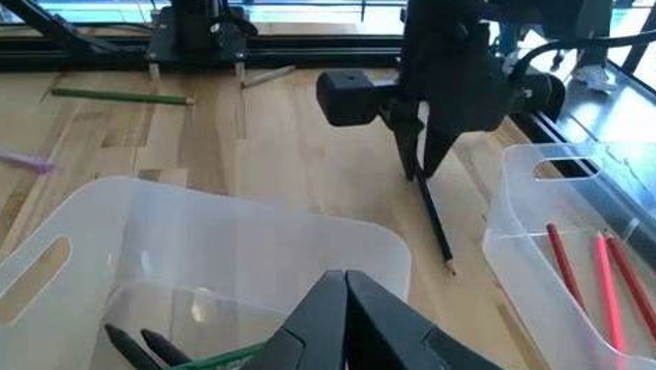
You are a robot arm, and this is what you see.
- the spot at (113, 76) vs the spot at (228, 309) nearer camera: The spot at (228, 309).
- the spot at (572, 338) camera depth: 27.0 centimeters.
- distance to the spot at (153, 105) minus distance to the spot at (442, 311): 19.7 centimeters.
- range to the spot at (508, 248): 32.5 centimeters.
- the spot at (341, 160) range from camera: 45.0 centimeters.
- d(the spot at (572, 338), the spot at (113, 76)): 54.7 centimeters.
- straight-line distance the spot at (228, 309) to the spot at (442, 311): 14.6 centimeters.
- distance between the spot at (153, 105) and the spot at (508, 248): 39.6 centimeters.
